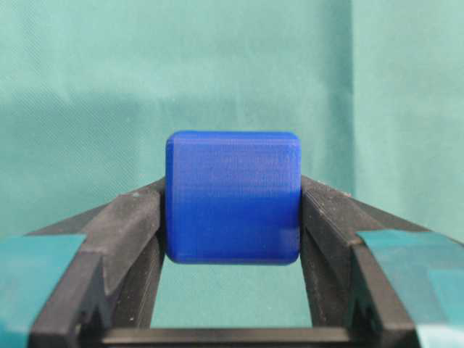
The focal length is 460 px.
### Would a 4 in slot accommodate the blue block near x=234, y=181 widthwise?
yes

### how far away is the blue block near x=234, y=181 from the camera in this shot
134 mm

